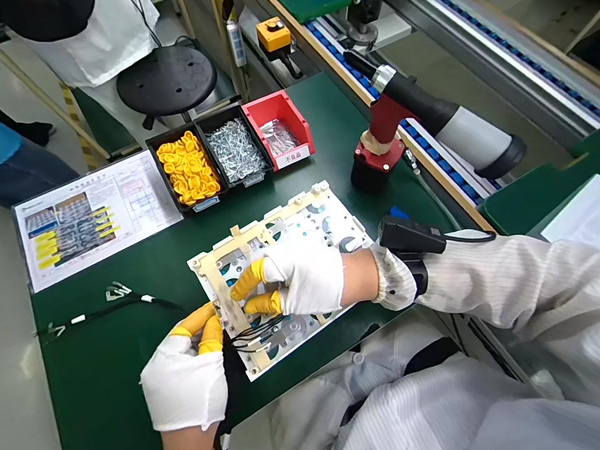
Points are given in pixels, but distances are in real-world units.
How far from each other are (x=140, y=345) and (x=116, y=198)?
314 millimetres

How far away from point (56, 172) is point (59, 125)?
793 mm

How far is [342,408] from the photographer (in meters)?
0.41

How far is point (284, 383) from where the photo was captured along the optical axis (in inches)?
18.76

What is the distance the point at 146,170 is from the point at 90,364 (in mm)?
390

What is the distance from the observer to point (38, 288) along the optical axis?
1.685ft

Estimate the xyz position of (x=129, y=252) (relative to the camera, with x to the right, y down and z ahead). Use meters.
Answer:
(-0.340, 0.054, 0.541)

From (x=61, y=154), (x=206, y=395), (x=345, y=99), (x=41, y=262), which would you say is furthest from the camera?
(x=61, y=154)

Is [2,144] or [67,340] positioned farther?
[2,144]

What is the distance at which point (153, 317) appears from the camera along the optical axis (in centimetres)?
49.2

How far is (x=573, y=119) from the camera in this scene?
68.1 centimetres

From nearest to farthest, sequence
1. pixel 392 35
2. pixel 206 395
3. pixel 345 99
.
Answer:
pixel 206 395, pixel 345 99, pixel 392 35

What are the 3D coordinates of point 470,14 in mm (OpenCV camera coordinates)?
(493, -610, 787)

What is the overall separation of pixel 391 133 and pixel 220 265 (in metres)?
0.35

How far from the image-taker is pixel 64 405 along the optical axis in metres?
0.44

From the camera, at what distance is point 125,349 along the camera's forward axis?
482mm

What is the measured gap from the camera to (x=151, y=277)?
515 millimetres

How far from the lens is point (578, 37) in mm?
1305

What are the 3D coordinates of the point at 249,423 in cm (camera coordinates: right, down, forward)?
(-15.6, 61.4, 84.3)

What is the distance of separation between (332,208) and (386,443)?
306 millimetres

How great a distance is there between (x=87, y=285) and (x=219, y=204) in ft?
0.94

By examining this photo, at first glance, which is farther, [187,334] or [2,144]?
[2,144]
